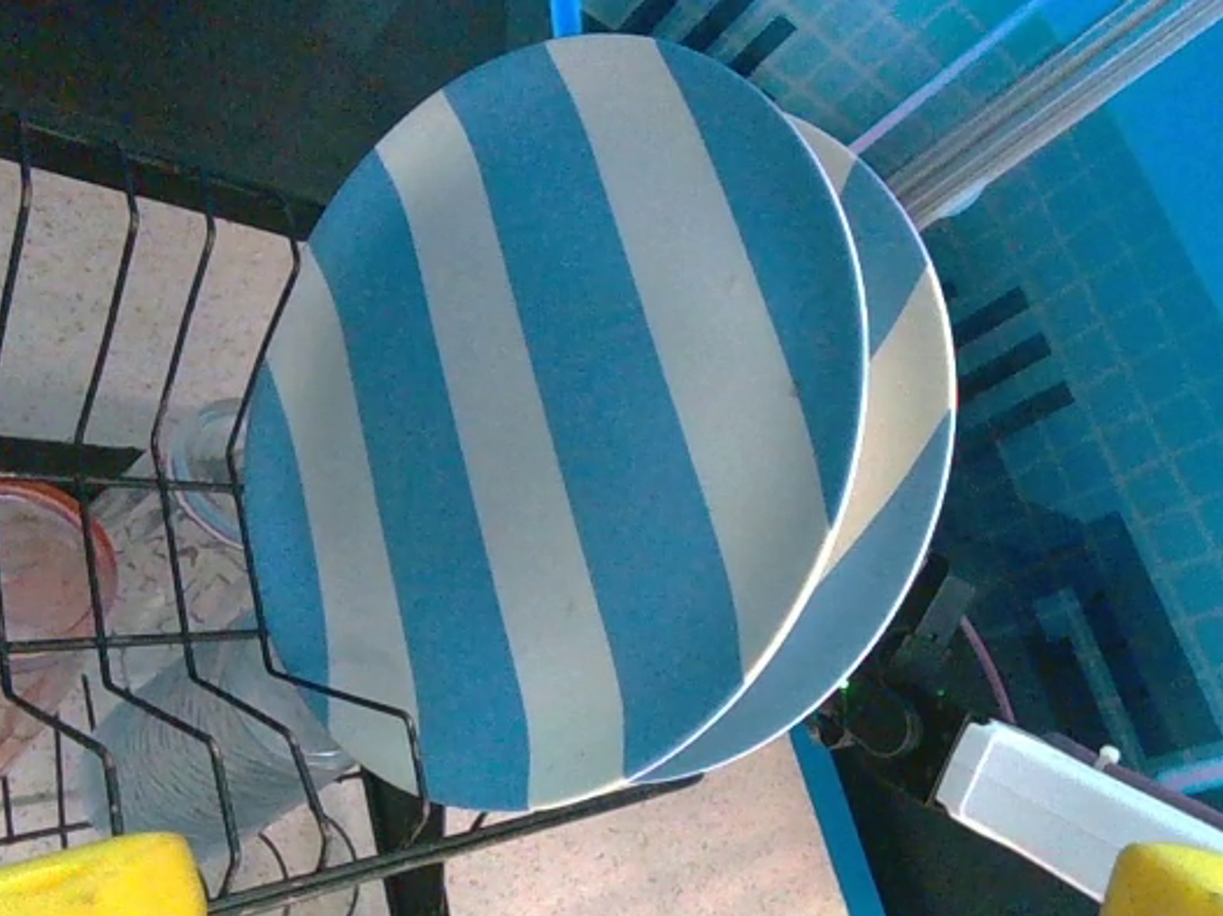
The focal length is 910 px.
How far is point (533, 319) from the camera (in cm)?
23.8
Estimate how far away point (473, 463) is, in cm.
24.4
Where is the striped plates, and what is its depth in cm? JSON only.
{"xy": [591, 419], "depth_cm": 22.4}
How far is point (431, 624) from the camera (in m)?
0.25
